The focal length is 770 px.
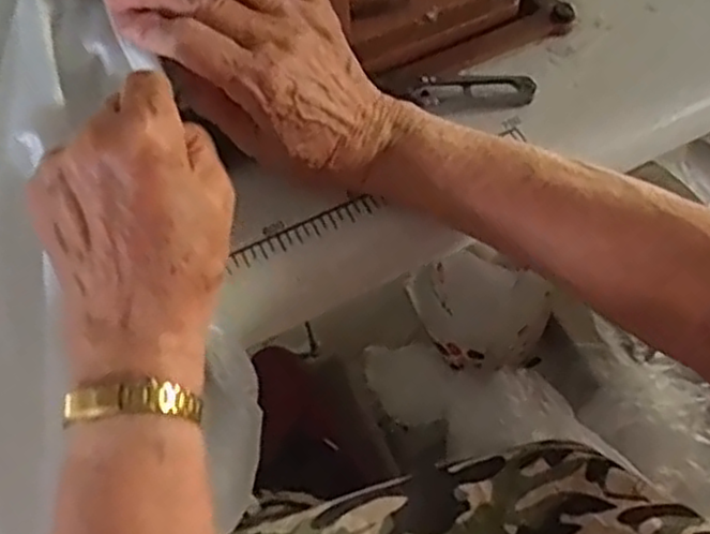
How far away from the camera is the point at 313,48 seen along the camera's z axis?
37.1 cm

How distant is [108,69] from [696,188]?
516 millimetres

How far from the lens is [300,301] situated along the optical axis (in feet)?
1.41

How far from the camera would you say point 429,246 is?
43.0 centimetres

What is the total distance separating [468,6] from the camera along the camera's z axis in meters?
0.48

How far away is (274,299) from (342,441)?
22.50 inches

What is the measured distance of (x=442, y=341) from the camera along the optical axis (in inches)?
41.95

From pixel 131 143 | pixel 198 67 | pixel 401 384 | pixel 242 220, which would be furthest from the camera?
pixel 401 384

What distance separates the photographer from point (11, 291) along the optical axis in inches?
14.69

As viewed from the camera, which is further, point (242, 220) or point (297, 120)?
point (242, 220)

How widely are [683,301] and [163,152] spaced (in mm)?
242

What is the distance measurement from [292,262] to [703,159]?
0.43 meters

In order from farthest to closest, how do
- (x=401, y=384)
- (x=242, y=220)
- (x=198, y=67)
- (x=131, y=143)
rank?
(x=401, y=384)
(x=242, y=220)
(x=198, y=67)
(x=131, y=143)

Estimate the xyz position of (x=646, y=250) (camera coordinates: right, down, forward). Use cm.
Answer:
(13.8, -0.8, 35.7)

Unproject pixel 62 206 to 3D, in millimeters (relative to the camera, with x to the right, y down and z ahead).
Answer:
(-113, -24, 307)

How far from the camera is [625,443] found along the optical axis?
980mm

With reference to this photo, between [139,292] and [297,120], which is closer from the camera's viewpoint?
[139,292]

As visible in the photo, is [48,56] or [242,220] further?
[242,220]

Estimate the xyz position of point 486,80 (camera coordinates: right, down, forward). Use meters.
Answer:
(0.079, -0.111, 0.452)

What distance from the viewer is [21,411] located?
1.230 ft

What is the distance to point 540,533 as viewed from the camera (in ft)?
2.02

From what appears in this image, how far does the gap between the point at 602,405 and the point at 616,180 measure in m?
0.69

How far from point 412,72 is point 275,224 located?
0.13 meters
